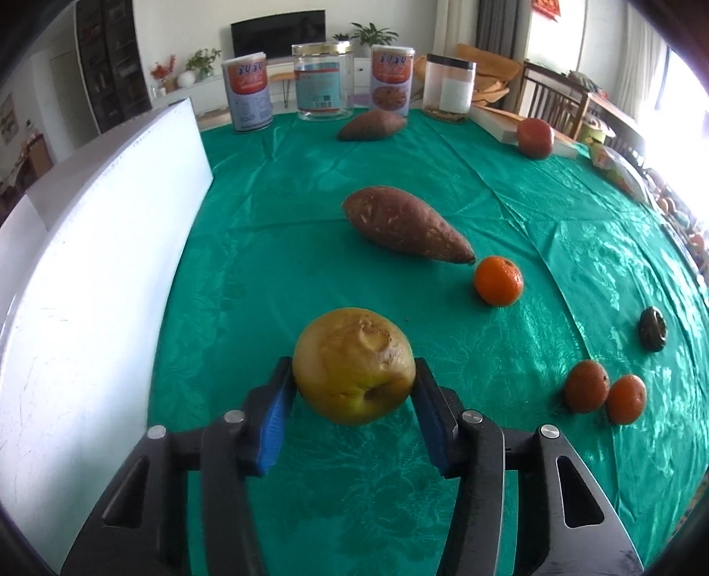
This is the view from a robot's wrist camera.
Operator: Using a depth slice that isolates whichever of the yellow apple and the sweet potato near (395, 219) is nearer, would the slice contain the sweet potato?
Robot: no
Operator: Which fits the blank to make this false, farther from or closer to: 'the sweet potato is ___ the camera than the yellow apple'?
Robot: closer to
